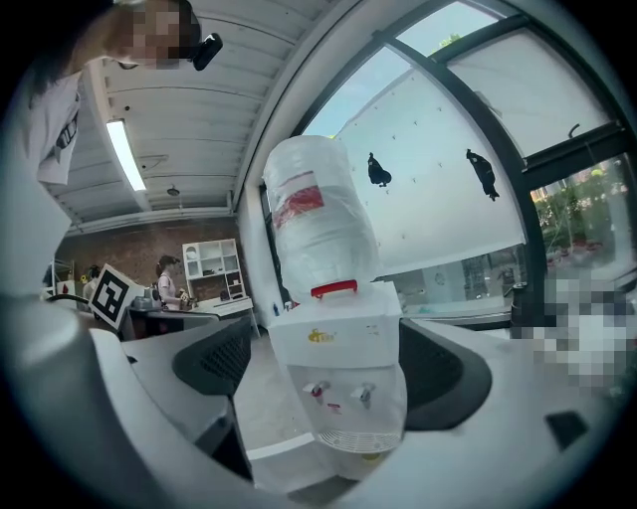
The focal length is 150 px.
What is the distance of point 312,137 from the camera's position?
1.179 ft

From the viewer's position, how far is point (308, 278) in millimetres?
352

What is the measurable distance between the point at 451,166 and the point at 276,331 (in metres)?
1.06

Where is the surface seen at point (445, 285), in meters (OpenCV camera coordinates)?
(0.757, 0.197, 0.765)

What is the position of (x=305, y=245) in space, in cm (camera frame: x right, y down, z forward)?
(-3.7, -2.0, 33.8)

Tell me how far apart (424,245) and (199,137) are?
3.00 metres

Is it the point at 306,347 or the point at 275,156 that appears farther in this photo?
the point at 275,156

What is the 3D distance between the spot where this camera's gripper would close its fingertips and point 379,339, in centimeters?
19.8

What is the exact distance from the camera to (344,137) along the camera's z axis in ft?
3.59

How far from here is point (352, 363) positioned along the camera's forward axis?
255 mm

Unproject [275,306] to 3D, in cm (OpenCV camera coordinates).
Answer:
(-76.3, 87.2, 234.9)

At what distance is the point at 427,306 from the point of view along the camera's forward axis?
34.29 inches

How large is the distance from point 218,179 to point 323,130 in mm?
2528

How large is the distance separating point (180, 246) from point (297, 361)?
394.0 centimetres

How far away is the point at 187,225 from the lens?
2.85 meters

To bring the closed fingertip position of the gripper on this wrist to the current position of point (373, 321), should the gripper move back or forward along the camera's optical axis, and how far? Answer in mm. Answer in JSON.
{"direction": "forward", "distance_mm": 137}

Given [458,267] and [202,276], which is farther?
[202,276]

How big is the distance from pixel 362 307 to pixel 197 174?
3478mm

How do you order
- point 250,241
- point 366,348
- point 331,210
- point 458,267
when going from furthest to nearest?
1. point 250,241
2. point 458,267
3. point 331,210
4. point 366,348

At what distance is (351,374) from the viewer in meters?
0.27

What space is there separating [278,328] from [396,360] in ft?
0.85

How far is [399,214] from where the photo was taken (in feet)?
2.92

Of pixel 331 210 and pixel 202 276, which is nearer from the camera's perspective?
pixel 331 210

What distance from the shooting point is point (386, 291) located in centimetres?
34.4

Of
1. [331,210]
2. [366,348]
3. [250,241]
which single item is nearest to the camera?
[366,348]

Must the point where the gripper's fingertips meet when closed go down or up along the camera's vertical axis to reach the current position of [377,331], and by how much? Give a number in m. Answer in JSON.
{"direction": "down", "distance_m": 0.084}

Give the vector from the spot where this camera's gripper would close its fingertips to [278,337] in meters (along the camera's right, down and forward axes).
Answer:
(-0.096, 0.147, 0.219)
